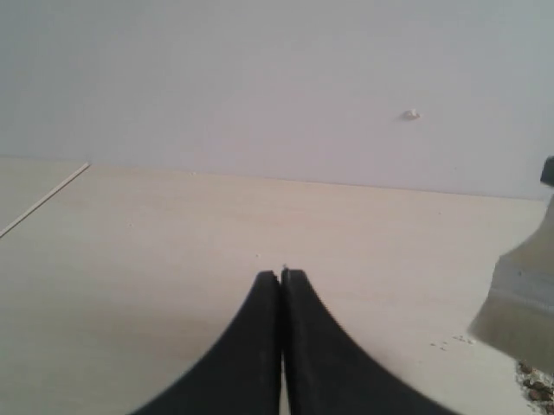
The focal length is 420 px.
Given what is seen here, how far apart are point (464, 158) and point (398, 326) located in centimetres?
34.7

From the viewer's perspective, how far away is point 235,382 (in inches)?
2.63

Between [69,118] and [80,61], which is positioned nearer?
[80,61]

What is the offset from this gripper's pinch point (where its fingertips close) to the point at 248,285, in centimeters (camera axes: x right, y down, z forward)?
(-3.1, 7.3, 34.1)

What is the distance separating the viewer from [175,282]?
0.46 meters

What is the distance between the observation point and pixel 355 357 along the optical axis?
2.91 inches

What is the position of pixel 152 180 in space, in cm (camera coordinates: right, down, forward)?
(-19.8, -1.3, 68.8)

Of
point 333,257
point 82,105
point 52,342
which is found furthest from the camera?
point 82,105

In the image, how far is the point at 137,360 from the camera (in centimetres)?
36.7

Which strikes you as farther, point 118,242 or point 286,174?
point 286,174

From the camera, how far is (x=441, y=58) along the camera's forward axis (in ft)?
1.93

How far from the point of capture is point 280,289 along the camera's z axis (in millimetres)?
103

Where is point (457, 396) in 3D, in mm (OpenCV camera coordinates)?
(147, 169, 348)

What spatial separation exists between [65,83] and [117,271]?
1.121 feet

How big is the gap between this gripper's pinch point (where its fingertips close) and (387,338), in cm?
32.0

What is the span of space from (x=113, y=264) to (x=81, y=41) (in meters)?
0.34

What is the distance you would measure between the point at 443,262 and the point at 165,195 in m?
0.40

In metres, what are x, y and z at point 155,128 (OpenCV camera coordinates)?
(-0.191, -0.095, 0.679)

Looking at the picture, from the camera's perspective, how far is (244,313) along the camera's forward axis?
91 millimetres

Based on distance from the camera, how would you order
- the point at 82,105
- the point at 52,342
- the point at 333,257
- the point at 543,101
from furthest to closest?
the point at 82,105, the point at 543,101, the point at 333,257, the point at 52,342

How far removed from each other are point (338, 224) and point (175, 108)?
30.6 centimetres

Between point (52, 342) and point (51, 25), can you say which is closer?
point (52, 342)

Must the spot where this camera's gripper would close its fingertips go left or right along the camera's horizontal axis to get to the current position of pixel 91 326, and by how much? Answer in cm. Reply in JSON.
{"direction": "left", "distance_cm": 17.3}

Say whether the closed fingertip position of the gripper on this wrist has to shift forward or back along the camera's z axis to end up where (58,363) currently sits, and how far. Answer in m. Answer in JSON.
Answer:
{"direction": "forward", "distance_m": 0.241}

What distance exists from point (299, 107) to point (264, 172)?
0.13 metres

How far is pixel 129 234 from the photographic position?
1.774 feet

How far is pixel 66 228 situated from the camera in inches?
21.62
